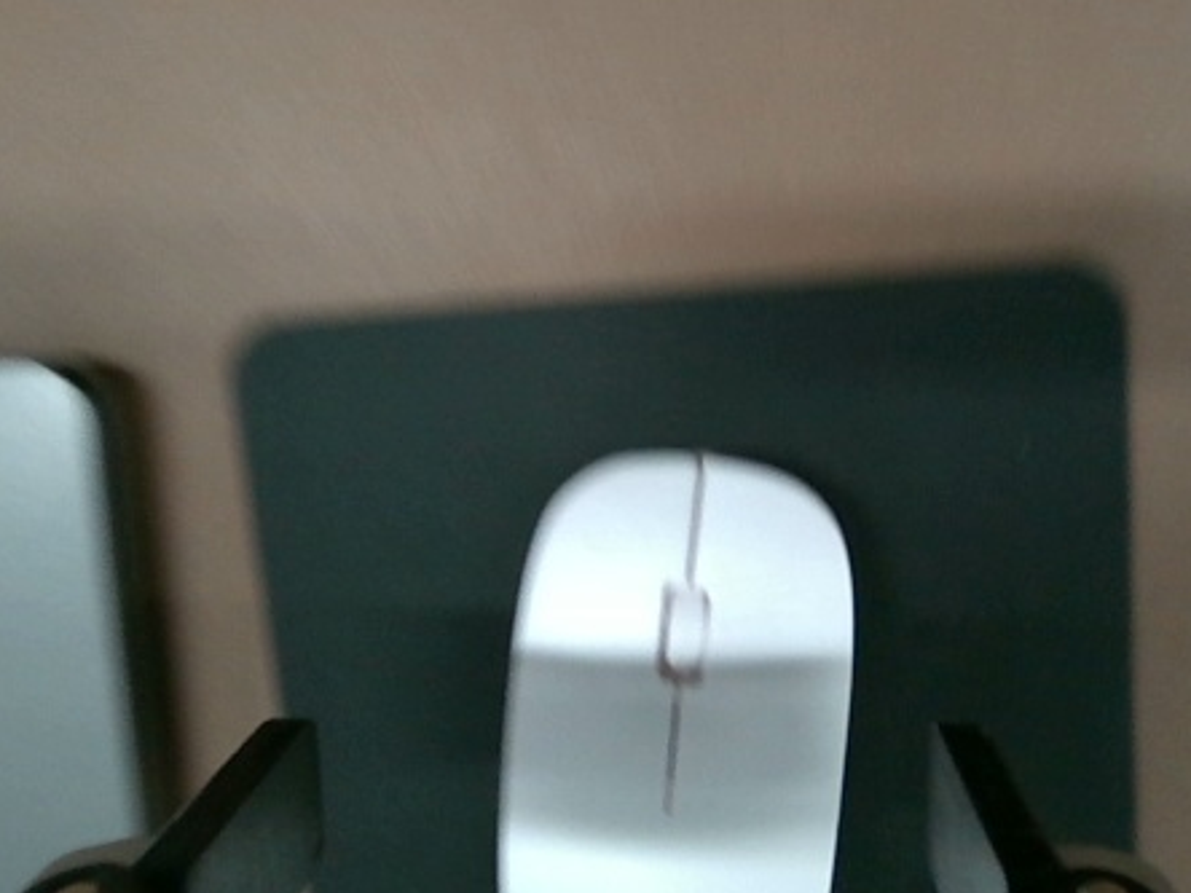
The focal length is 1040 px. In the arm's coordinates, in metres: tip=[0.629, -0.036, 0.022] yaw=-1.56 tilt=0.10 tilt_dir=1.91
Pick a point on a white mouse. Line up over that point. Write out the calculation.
White mouse: at (685, 620)
Going straight down, the gripper lands at: (633, 755)
Error right in the picture ≈ 0.008 m
Error up in the picture ≈ 0.023 m
Picture right, in the arm's axes = (cos(yaw), sin(yaw)) = (cos(-1.56), sin(-1.56)) = (0.011, -1.000)
Picture up, in the arm's axes = (-sin(yaw), cos(yaw)) = (1.000, 0.011)
Move = error right * picture right + error up * picture up = 0.008 * (0.011, -1.000) + 0.023 * (1.000, 0.011) = (0.023, -0.008) m
Target = tip + move = (0.629, -0.036) + (0.023, -0.008) = (0.652, -0.044) m
Distance to move = sqrt(0.023^2 + (-0.008)^2) = 0.024 m
Lined up before moving (within 0.02 m)? 0.024 >= 0.02, so no
